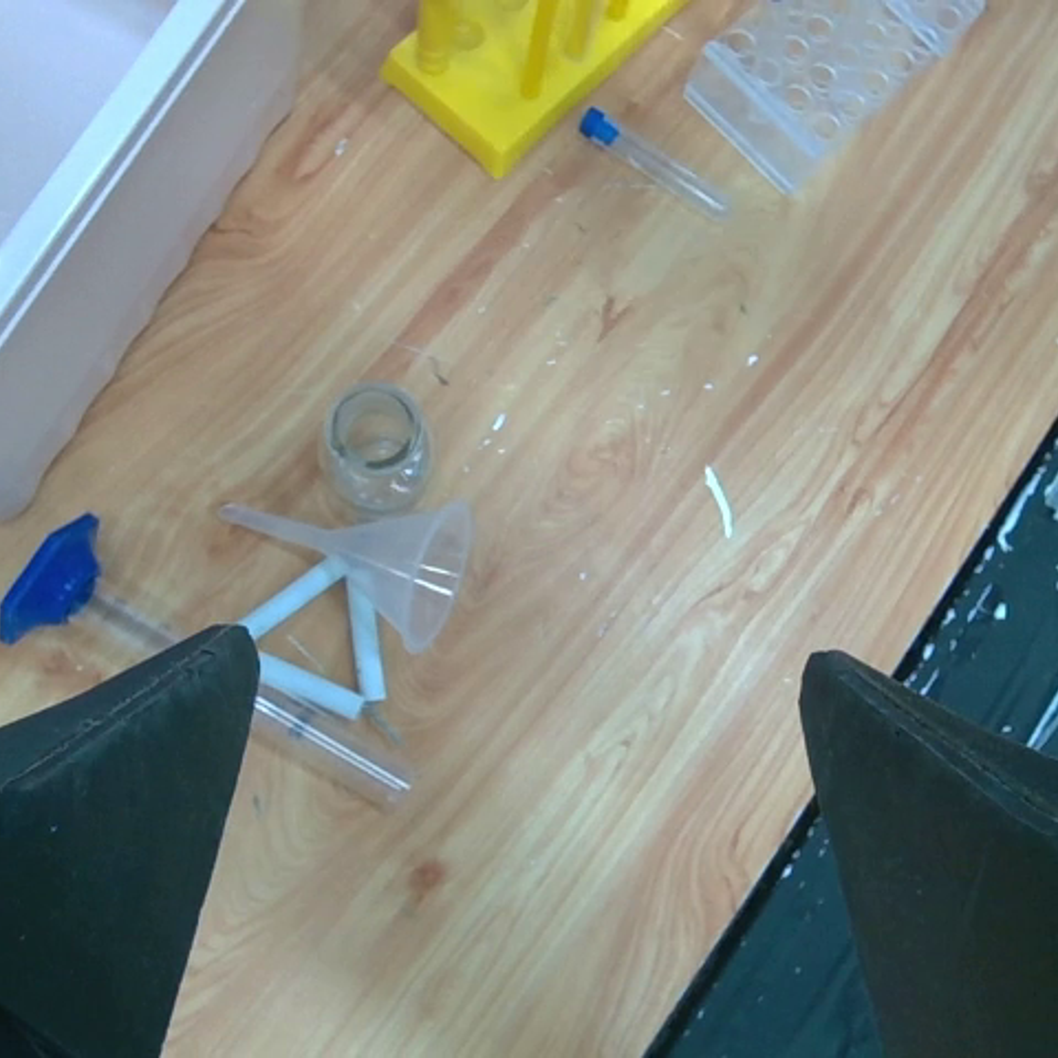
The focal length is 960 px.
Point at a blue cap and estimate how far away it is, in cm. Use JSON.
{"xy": [54, 585], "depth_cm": 35.5}
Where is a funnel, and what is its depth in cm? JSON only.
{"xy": [404, 552], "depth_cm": 37.9}
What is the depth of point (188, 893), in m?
0.12
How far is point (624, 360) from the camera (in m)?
0.44
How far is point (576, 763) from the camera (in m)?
0.41
